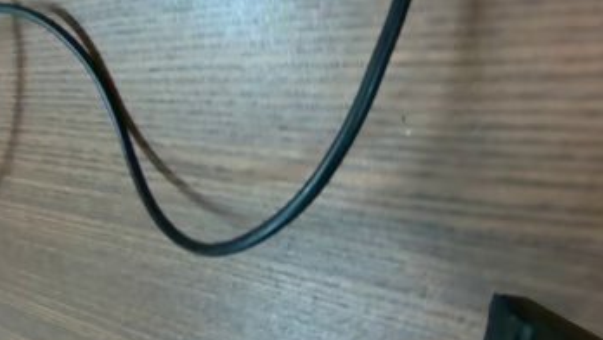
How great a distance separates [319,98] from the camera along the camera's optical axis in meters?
0.14

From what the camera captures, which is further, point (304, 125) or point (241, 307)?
point (241, 307)

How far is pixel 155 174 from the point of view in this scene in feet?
0.56

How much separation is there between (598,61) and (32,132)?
0.587ft

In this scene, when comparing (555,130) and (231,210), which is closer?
(555,130)

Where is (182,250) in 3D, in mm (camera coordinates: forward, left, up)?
(174, 37, -25)

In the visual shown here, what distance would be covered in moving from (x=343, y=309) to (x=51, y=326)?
13.8 cm

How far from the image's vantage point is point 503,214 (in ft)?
0.41

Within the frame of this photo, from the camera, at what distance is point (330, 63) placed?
0.436 ft

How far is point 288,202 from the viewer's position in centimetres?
14.9

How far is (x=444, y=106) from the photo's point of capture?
0.12m

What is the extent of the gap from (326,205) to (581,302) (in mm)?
57

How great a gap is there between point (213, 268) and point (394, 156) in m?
0.07

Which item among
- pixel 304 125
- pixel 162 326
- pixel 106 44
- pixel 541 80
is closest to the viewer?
pixel 541 80

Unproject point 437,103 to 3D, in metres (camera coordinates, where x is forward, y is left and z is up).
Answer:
(0.124, -0.029, 0.015)

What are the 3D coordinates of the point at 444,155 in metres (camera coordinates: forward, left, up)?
(0.126, -0.030, 0.003)

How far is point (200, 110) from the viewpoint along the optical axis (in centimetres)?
15.6

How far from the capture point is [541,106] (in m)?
0.12

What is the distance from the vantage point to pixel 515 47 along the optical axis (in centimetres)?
11.3

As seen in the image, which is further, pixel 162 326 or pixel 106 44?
pixel 162 326

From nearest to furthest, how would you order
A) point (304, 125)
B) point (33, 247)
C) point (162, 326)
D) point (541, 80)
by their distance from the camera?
point (541, 80) < point (304, 125) < point (162, 326) < point (33, 247)

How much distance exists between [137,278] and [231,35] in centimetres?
9.3

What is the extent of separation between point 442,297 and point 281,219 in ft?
0.14
